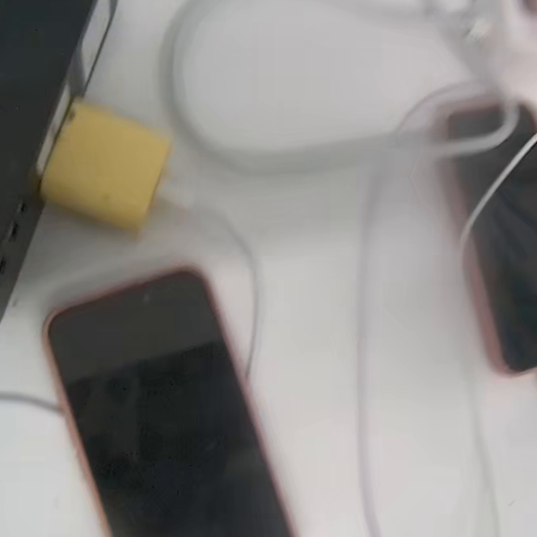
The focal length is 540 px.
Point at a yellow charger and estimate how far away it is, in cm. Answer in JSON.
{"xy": [106, 164], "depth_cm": 22.6}
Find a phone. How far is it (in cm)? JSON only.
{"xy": [154, 400], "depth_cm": 23.5}
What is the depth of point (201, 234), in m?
0.264
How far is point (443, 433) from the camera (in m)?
0.296
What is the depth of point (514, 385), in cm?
31.7
